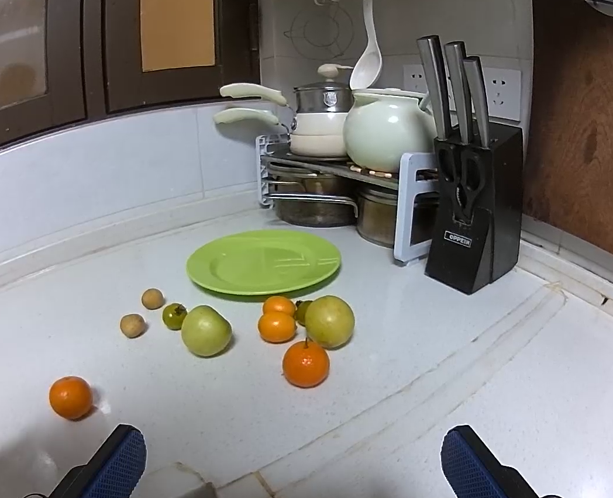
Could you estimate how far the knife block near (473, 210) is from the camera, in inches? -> about 17.1 in
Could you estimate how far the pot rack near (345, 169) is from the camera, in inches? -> about 22.7 in
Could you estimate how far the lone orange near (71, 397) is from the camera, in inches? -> about 9.4 in
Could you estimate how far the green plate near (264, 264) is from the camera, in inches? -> about 20.9 in
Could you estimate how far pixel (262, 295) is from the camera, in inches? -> about 17.8 in
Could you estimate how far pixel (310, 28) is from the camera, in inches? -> about 27.1 in
